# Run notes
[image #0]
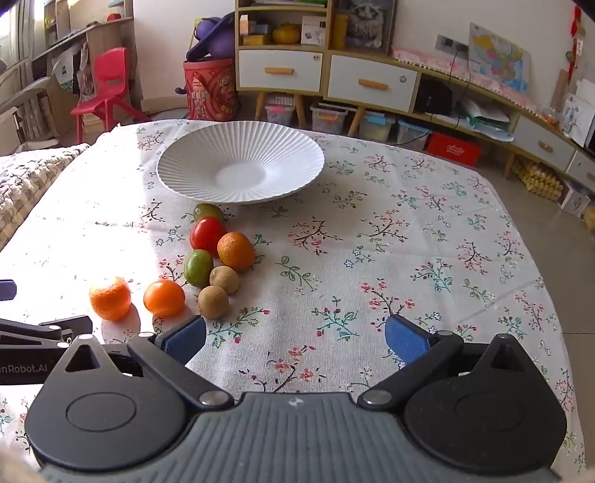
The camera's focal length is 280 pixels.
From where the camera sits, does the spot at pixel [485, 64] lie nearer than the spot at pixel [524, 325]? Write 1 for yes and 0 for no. 0
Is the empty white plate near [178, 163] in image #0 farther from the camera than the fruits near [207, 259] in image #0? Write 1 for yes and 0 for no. 1
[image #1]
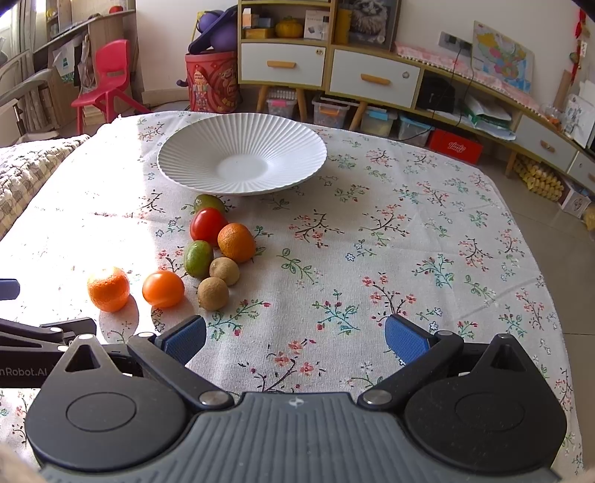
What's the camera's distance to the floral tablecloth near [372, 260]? It's roughly 10.6 in from the lens.
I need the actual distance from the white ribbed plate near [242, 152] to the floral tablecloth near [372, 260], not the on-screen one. Roughly 9.3 in.
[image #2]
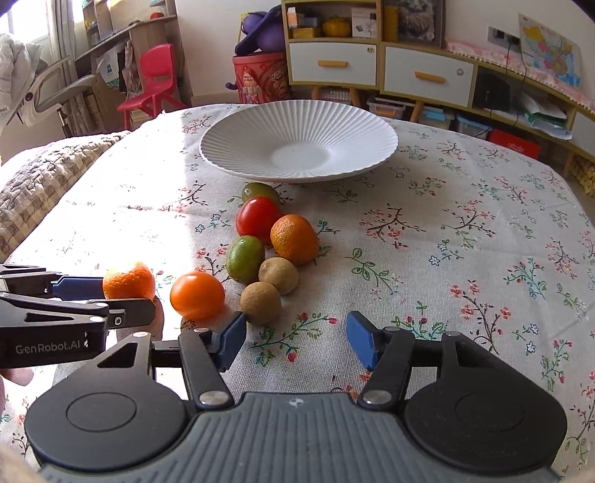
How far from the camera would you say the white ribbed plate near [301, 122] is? The white ribbed plate near [301, 122] sits about 13.1 in away.
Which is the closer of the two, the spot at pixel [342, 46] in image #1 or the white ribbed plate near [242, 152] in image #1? The white ribbed plate near [242, 152] in image #1.
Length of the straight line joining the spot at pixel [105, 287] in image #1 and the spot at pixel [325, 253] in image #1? roughly 8.1 in
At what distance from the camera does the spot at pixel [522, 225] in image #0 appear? About 35.3 in from the camera.
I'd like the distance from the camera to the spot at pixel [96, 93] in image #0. Somewhere near 42.3 in.
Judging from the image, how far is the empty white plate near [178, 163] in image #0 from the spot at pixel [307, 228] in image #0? Roughly 7.4 in in a straight line.
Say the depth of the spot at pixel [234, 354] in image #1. The spot at pixel [234, 354] in image #1 sits about 7.6 in away.
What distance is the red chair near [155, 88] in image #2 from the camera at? 46.4 in.
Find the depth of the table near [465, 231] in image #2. I'd say 8.6 in.
